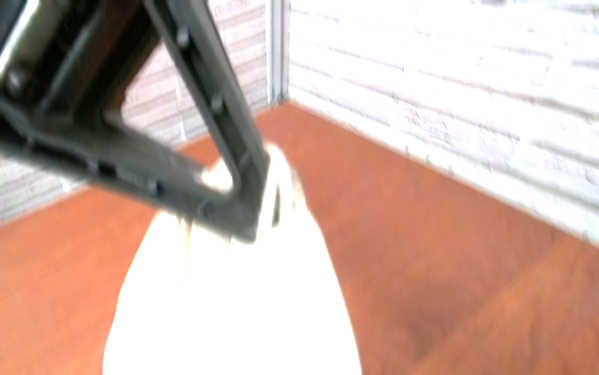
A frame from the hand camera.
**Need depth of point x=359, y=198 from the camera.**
The range from the camera to point x=359, y=198 is 0.550m.

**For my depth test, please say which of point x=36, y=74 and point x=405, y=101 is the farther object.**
Out of point x=36, y=74 and point x=405, y=101, the one further from the camera is point x=405, y=101.

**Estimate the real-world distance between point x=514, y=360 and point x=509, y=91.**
The vector from point x=514, y=360 to point x=509, y=91 has a length of 0.320m.

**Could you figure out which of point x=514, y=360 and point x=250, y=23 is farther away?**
Of the two, point x=514, y=360 and point x=250, y=23, the farther is point x=250, y=23.

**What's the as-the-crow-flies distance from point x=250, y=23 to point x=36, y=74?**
Between point x=250, y=23 and point x=36, y=74, the distance is 0.746m.

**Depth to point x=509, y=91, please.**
The range from the camera to point x=509, y=91 is 0.549m.

